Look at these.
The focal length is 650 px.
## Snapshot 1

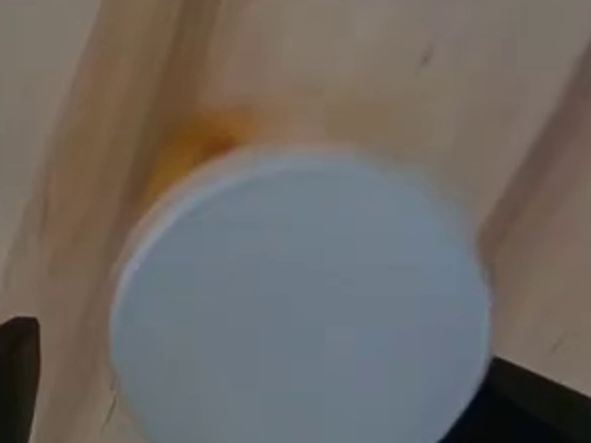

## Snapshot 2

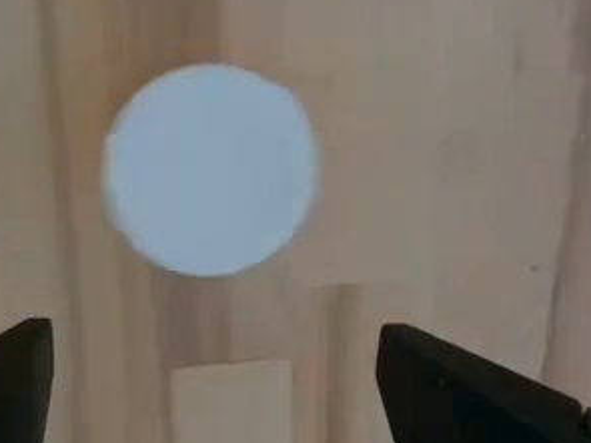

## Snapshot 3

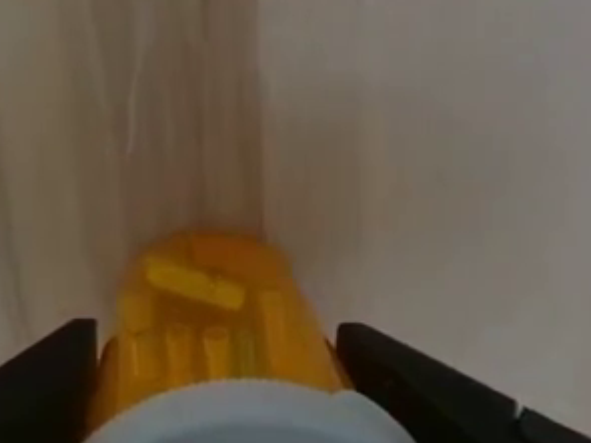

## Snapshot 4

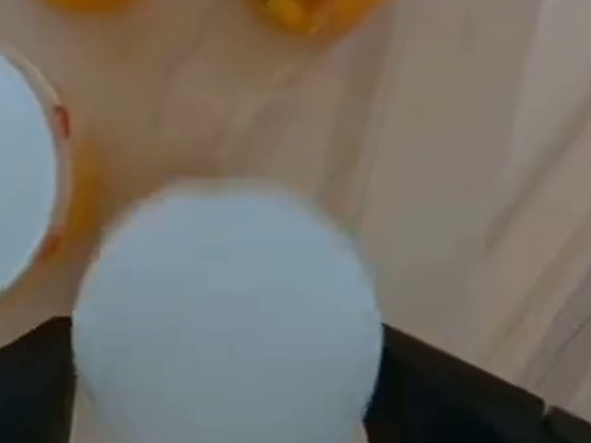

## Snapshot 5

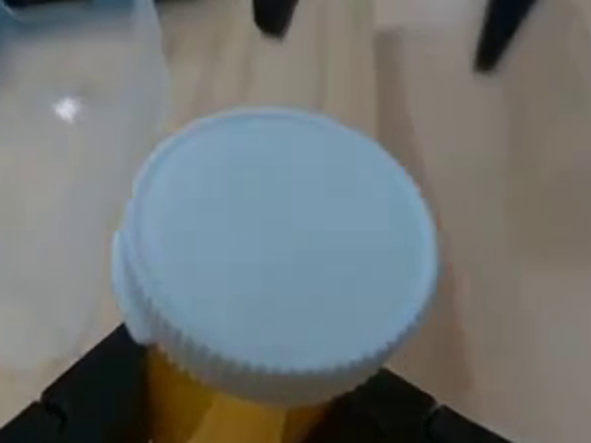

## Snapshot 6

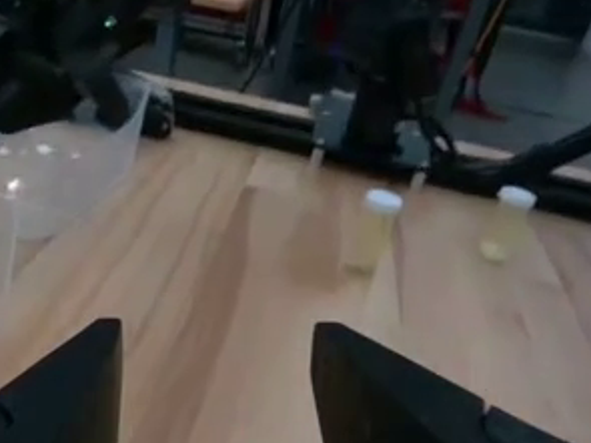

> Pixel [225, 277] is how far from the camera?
about 46.9 cm
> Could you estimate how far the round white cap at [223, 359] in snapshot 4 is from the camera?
about 9.8 cm
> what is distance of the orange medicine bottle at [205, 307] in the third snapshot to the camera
about 9.8 cm
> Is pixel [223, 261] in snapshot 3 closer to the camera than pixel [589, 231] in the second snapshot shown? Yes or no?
yes
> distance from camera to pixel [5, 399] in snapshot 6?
about 6.9 cm
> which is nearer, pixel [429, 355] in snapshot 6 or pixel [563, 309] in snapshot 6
pixel [429, 355] in snapshot 6
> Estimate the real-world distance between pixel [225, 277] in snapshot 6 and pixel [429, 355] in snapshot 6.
about 14.7 cm
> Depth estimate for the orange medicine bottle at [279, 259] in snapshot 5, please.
about 5.9 cm
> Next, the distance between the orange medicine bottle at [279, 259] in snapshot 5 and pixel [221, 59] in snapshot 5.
about 31.7 cm
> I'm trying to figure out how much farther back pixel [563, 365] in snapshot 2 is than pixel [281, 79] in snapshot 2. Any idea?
about 6.3 cm
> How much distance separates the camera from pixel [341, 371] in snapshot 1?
about 8.2 cm
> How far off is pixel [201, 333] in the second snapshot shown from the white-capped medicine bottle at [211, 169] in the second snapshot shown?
about 9.3 cm
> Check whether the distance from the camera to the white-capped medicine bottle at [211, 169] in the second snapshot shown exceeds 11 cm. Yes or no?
yes
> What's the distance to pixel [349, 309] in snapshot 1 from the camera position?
about 8.0 cm
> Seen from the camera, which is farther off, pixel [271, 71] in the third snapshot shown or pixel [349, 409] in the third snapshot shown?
pixel [271, 71] in the third snapshot shown
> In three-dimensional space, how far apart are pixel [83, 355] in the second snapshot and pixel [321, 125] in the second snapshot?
about 10.9 cm
